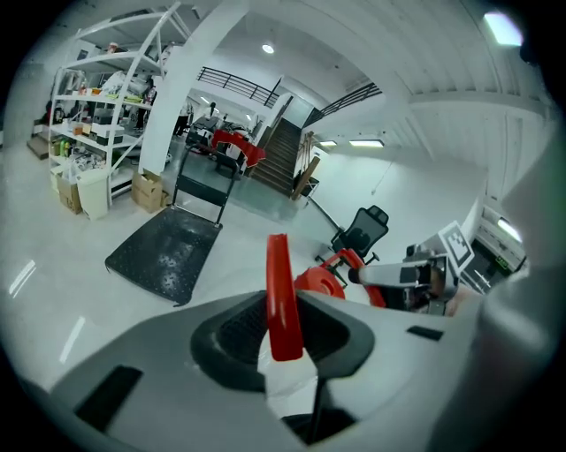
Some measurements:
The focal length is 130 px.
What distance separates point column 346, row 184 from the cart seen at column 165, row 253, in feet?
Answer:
14.0 ft
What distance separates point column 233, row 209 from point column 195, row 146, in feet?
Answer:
2.8 ft
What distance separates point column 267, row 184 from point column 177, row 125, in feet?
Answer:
12.7 ft
